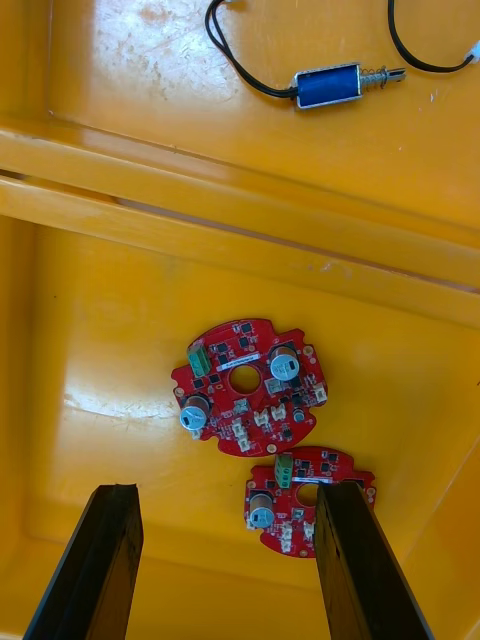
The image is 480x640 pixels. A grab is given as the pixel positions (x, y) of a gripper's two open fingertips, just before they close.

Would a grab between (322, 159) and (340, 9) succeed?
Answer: Yes

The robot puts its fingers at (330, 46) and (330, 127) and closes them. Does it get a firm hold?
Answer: Yes

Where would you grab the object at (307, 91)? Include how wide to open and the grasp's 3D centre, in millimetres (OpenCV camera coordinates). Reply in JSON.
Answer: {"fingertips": [[328, 43], [330, 130]], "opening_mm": 38, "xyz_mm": [47, -106, 187]}

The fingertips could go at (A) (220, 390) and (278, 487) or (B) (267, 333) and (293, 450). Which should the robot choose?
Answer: B

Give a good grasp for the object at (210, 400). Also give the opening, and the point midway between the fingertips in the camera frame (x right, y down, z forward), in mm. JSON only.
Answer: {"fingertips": [[258, 325], [310, 439]], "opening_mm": 90, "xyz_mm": [35, 47, 245]}

